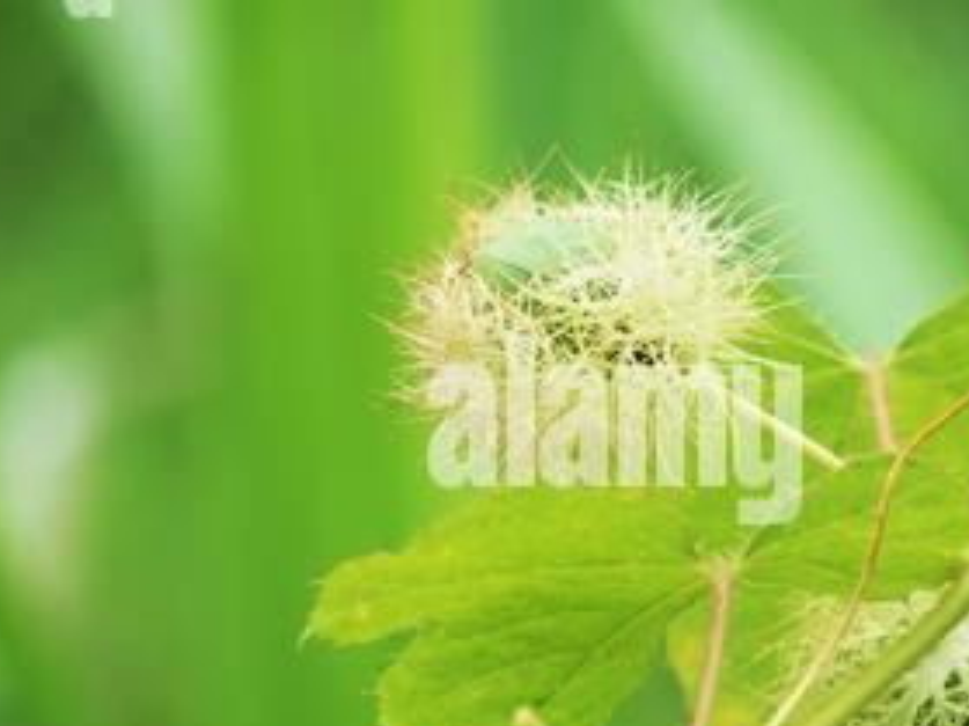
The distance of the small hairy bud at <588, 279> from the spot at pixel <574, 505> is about 2.4 centimetres.
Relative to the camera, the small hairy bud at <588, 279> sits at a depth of 37.4 centimetres.
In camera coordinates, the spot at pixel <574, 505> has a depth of 37.0 centimetres.
